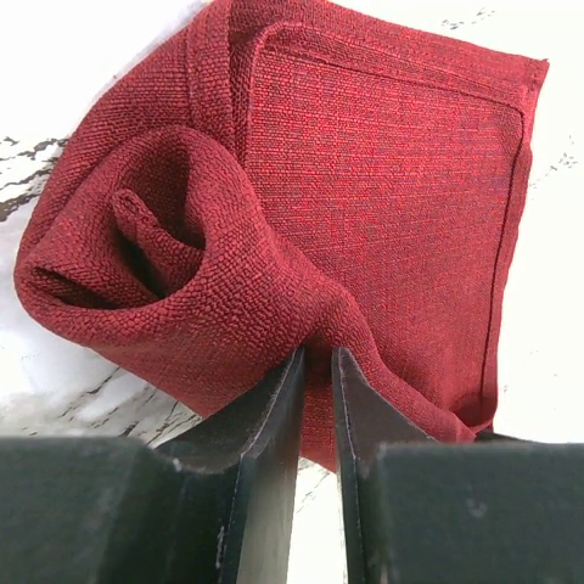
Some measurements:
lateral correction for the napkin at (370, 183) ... right
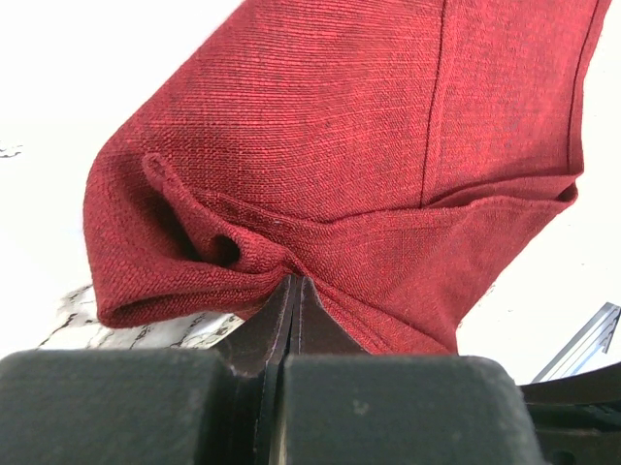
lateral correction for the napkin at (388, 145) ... right
